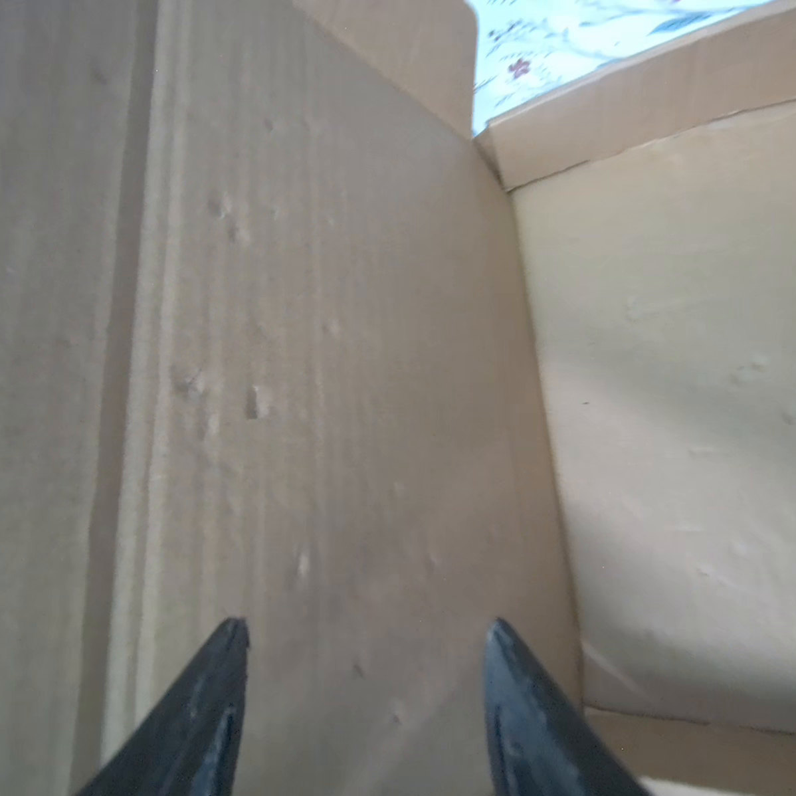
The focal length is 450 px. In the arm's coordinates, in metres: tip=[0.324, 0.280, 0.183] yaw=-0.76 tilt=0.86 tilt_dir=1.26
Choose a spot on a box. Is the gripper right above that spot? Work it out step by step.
Box: at (204, 358)
Spot straight below the gripper: (505, 570)
Error right in the picture ~ -0.041 m
Error up in the picture ~ 0.063 m
Picture right, in the arm's axes = (cos(yaw), sin(yaw)) = (cos(-0.76), sin(-0.76)) = (0.725, -0.689)
Picture up, in the arm's axes = (-sin(yaw), cos(yaw)) = (0.689, 0.725)
Move = error right * picture right + error up * picture up = -0.041 * (0.725, -0.689) + 0.063 * (0.689, 0.725) = (0.014, 0.074) m
Target = tip + move = (0.324, 0.280) + (0.014, 0.074) = (0.338, 0.354) m
Distance to move = sqrt(0.014**2 + 0.074**2) = 0.075 m
Lined up (within 0.02 m)? 0.075 >= 0.02, so no
